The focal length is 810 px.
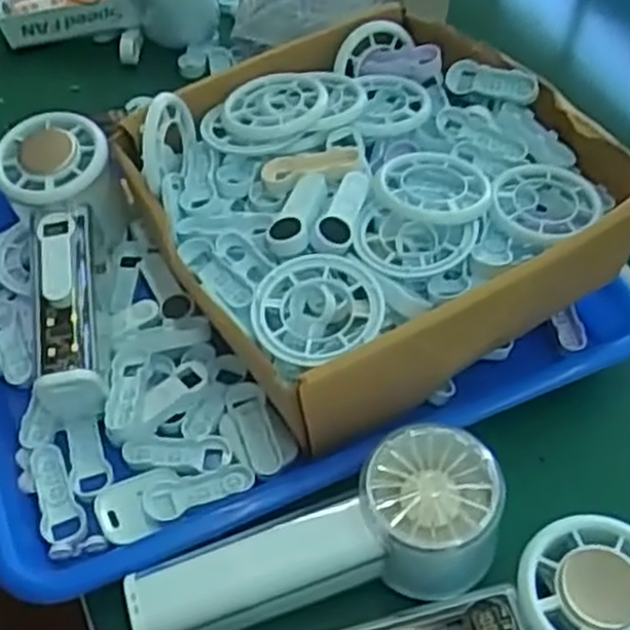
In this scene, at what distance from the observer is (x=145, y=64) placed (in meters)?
0.581

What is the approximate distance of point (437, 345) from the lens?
34.9 centimetres

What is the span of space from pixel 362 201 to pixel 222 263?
7.3 cm

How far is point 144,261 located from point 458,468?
0.718ft

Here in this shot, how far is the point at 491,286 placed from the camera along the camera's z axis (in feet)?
1.099

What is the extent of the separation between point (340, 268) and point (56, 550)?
0.176 metres

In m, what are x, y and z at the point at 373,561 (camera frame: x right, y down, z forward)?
(0.023, 0.098, 0.320)

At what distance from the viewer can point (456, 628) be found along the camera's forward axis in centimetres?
30.4

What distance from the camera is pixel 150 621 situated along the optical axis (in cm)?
30.6

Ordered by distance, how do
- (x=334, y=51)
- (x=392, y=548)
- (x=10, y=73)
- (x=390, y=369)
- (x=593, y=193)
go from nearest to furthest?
1. (x=392, y=548)
2. (x=390, y=369)
3. (x=593, y=193)
4. (x=334, y=51)
5. (x=10, y=73)

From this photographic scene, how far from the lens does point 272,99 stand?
43.7 centimetres

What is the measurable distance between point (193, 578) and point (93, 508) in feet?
0.250

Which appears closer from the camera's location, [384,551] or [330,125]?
[384,551]

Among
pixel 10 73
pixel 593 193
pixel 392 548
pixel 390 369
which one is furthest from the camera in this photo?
pixel 10 73

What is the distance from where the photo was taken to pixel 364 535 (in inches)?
12.55

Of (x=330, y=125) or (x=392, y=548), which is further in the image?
(x=330, y=125)

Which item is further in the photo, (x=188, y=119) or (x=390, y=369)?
(x=188, y=119)

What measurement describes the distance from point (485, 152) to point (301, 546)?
8.60 inches

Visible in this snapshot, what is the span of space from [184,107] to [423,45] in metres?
0.138

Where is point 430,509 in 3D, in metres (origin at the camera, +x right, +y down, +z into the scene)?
(0.046, 0.077, 0.320)

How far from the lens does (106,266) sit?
0.460 metres

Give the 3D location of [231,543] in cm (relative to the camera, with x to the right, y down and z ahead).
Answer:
(-3.3, 9.1, 32.4)

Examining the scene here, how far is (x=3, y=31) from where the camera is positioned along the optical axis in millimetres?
579
